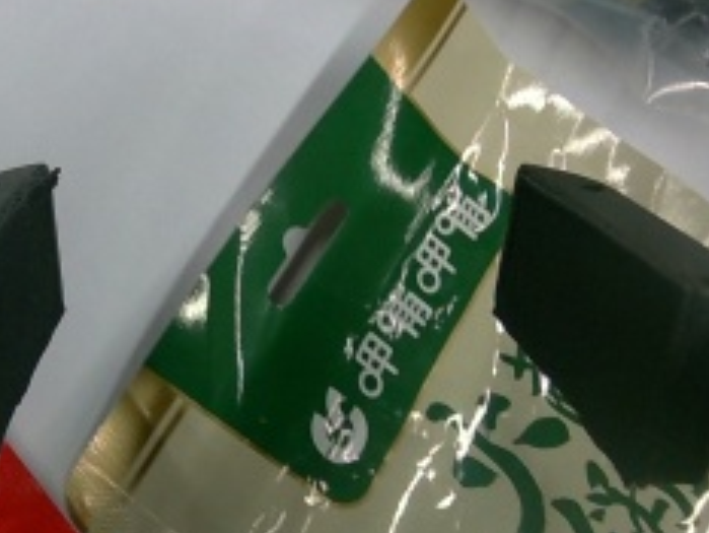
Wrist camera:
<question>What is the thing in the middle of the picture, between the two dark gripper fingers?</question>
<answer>It's a glossy beige and gold package with a green panel at its top that has a hanging slot.</answer>
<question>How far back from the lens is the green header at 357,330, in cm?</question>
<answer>13.0</answer>
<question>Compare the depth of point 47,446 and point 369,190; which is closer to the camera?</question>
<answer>point 47,446</answer>
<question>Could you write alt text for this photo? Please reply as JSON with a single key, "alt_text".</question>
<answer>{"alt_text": "Close-up of a shiny beige and gold package with a green top panel, a hanging slot and white lettering, seen between two dark gripper fingers."}</answer>
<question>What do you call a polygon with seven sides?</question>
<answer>A heptagon</answer>
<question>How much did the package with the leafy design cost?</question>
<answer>I can't tell what it cost, since no price is visible in the photo.</answer>
